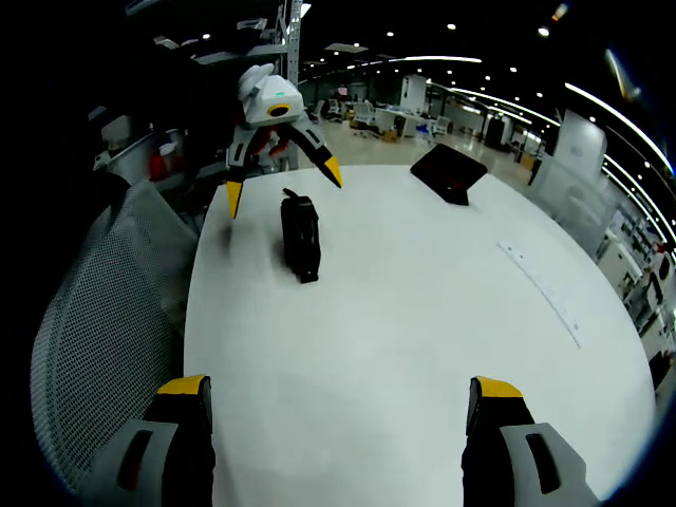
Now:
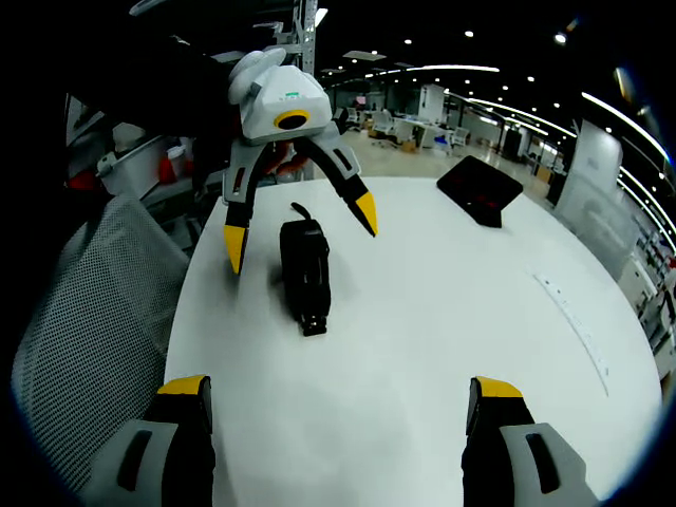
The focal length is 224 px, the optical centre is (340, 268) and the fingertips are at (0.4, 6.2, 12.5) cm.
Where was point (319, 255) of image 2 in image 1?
[312, 218]
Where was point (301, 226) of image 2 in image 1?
[296, 200]
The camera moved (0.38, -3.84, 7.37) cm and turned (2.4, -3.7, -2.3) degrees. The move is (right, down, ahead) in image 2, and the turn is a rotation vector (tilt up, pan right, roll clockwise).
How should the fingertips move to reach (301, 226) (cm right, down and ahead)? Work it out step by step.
Match in image 1: (296, 200)
Lens distortion: too large to triangulate
Depth by eye ≈ 21.8 cm
Right of the camera ≈ -3.9 cm
Down from the camera ≈ -4.2 cm
Offset = (right, down, depth) − fingertips = (-3.9, -4.2, 21.8) − (0.4, 6.2, 12.5) = (-4.3, -10.4, 9.3) cm
Would closing now pinch that exact spot? no
